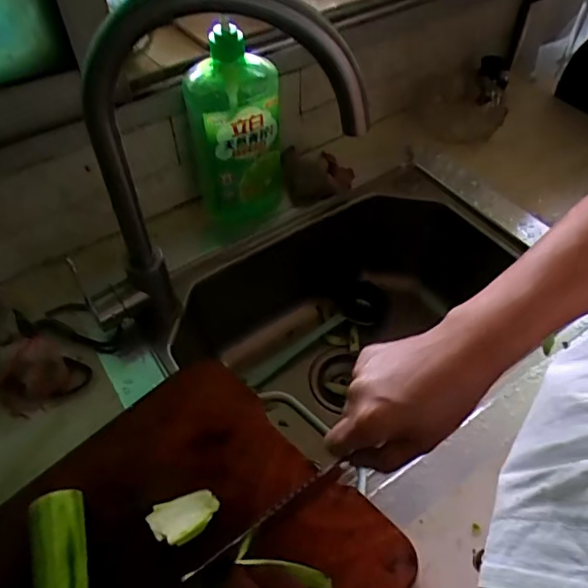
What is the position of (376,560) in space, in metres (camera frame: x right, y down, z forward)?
(0.065, 0.211, 0.414)

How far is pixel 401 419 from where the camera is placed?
318 millimetres

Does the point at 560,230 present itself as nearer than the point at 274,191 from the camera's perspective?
Yes

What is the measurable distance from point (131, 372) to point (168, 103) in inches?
12.70

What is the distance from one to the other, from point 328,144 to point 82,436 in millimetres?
536

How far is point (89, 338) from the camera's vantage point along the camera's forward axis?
57.7cm

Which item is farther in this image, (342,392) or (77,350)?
(342,392)

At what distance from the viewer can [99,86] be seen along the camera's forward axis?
40.5 cm

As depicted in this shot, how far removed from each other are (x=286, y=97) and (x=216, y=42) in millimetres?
183

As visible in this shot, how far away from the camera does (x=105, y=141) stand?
434 mm

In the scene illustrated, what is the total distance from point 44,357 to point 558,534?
0.490m

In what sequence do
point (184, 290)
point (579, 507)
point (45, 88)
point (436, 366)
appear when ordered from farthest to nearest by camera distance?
1. point (184, 290)
2. point (45, 88)
3. point (436, 366)
4. point (579, 507)

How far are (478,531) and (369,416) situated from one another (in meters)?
0.211

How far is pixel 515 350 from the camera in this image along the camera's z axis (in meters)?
0.322

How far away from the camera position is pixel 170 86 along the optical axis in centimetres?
61.8

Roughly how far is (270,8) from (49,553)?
0.420 m

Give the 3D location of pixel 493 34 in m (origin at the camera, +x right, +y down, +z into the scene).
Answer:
(0.349, -0.453, 0.913)

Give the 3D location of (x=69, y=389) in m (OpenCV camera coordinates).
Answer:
(-0.233, 0.099, 0.540)

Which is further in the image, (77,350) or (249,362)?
(249,362)

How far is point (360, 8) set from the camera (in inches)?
30.05

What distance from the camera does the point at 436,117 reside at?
2.621 feet

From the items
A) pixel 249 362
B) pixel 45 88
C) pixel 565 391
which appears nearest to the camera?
pixel 565 391

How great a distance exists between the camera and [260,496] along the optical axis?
0.441 metres
